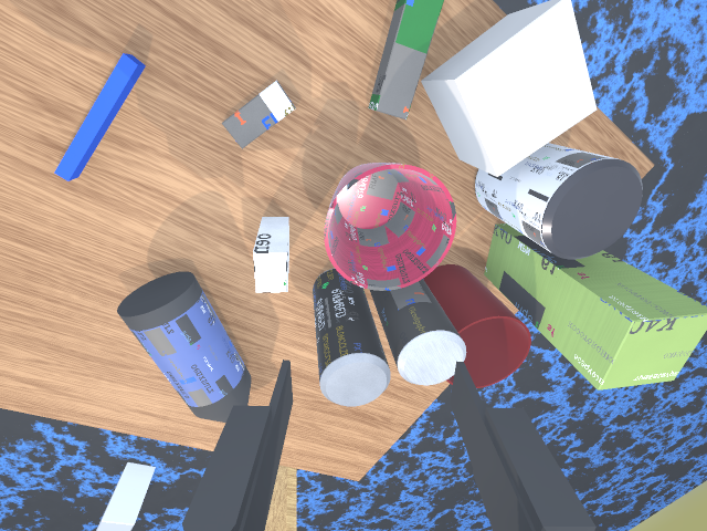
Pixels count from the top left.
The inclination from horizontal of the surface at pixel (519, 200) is 90 deg.
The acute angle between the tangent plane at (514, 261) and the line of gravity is 0 deg.
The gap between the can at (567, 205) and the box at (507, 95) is 0.9 cm.
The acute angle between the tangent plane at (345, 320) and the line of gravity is 0 deg.
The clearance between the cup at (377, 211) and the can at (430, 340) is 1.2 cm.
